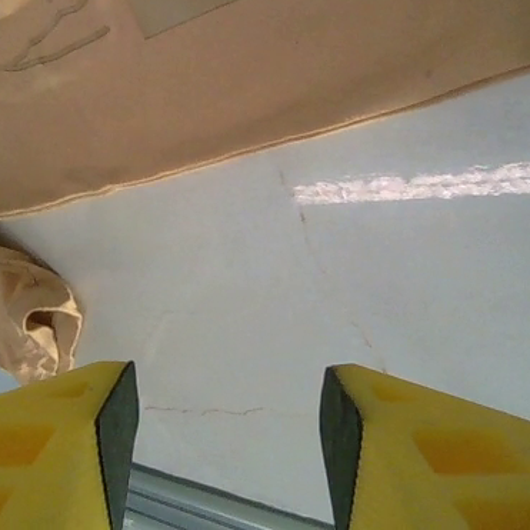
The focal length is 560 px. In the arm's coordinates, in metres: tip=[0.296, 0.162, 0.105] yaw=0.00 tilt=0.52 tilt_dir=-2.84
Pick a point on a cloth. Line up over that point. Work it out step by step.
Cloth: pixel (107, 16)
Spot straight below the gripper: (384, 142)
Error right in the image ≈ -0.094 m
Error up in the image ≈ 0.022 m
Image right, in the arm's axes = (cos(yaw), sin(yaw)) = (cos(0.00), sin(0.00)) = (1.000, 0.000)
Image up, in the arm's axes = (-sin(yaw), cos(yaw)) = (0.000, 1.000)
Move = error right × image right + error up × image up = -0.094 × (1.000, 0.000) + 0.022 × (0.000, 1.000) = (-0.094, 0.022) m
New position = tip + move = (0.296, 0.162) + (-0.094, 0.022) = (0.202, 0.184) m
Distance to move = √((-0.094)² + 0.022²) = 0.097 m
Lined up before moving (within 0.02 m)? 0.097 ≥ 0.02, so no
